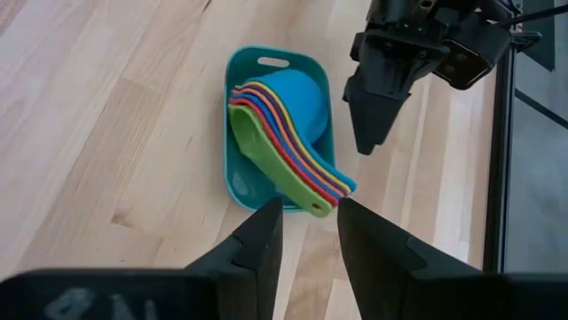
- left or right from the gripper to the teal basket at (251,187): left
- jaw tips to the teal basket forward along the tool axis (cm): 17.7
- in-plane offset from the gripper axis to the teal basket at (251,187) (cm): left by 4.5, then down by 7.8
